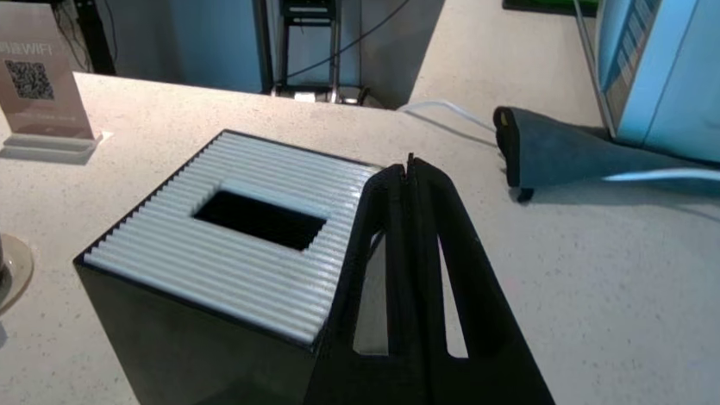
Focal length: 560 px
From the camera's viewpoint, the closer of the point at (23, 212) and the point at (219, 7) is the point at (23, 212).
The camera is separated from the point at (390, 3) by 159.3 centimeters.
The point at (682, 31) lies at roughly 51.1 centimeters from the camera.
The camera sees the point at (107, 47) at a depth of 162.4 centimeters.
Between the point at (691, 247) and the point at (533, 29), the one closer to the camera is the point at (691, 247).
